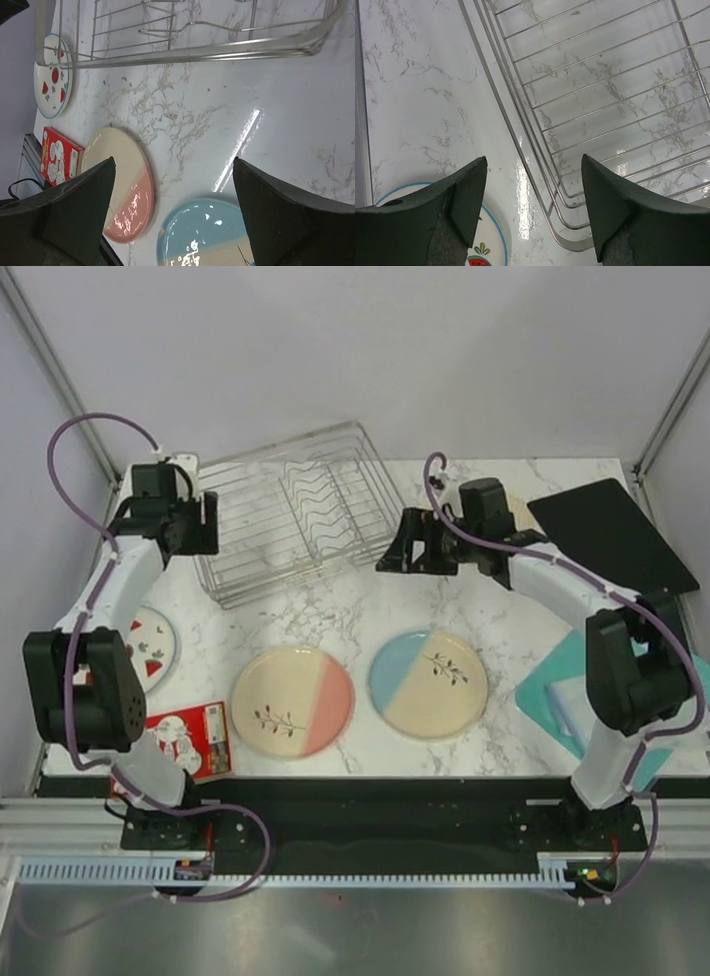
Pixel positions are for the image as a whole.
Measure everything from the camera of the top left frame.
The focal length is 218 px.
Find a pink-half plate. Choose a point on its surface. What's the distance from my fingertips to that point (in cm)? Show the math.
Where the fingertips would meet: pixel (173, 164), depth ~ 14.9 cm
Pink-half plate: pixel (130, 188), depth ~ 37.2 cm
Forward = object depth - fingertip depth = 37.2 - 14.9 = 22.3 cm
Right of the fingertips ~ -7.7 cm
Down from the fingertips ~ 7.4 cm
Total distance = sqrt(forward**2 + right**2 + down**2) = sqrt(22.3**2 + (-7.7)**2 + 7.4**2) = 24.7 cm
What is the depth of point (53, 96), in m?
0.55
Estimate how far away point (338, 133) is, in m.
0.20
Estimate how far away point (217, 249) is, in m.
0.27
